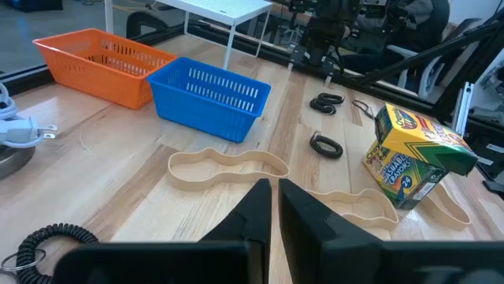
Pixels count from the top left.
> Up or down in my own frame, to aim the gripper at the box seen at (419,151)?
down
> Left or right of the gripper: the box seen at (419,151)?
right
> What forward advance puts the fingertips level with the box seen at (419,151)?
about 17.4 centimetres
